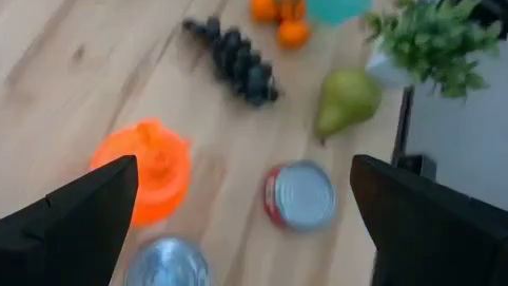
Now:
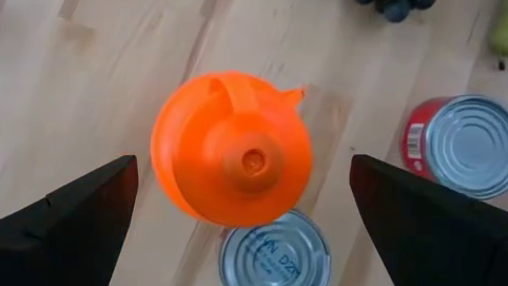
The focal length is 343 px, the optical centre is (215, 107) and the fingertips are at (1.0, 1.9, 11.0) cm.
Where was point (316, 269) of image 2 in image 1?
out of view
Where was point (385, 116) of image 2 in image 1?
[250, 173]
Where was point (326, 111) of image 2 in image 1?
[209, 169]
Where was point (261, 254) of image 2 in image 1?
[157, 278]
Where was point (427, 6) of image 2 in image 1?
[274, 100]
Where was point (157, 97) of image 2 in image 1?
[82, 151]
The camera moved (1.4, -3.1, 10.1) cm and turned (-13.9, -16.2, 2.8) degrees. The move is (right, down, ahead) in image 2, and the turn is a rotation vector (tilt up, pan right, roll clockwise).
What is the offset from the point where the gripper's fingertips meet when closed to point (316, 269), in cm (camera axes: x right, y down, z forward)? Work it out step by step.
Match in image 1: out of view, so can't triangulate
Estimated depth ≈ 25.3 cm
Right of the camera ≈ 7.5 cm
Down from the camera ≈ 12.1 cm
Offset = (right, down, depth) − fingertips = (7.5, 12.1, 25.3) − (1.0, 1.9, 11.0) = (6.5, 10.2, 14.3) cm
Between the fingers? no
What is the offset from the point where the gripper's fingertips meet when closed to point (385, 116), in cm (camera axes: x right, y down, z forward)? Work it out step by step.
Match in image 1: (250, 173)
Lens distortion: small
With the camera's turn undone = (250, 173) rotated by (13.9, 16.2, -2.8) degrees = (354, 86)
Disparity in x = 354 − 385 = -31 px
Pixels from centre = 354 − 215 = 139 px
Depth = (focal length × move right − pixels from centre × move ahead) ÷ disparity = (343 × 1.4 − 139 × 10.1) ÷ (-31) = (480.2 − 1403.9) ÷ (-31) = -923.7 ÷ (-31) = 29.8 cm
Right of the camera = (x − centre x) × depth ÷ focal length = (385 − 215) × 29.8 ÷ 343 = 14.8 cm
Down from the camera = (y − centre y) × depth ÷ focal length = (116 − 107) × 29.8 ÷ 343 = 0.8 cm
Offset = (right, down, depth) − fingertips = (14.8, 0.8, 29.8) − (1.0, 1.9, 11.0) = (13.8, -1.1, 18.8) cm
Between the fingers? no
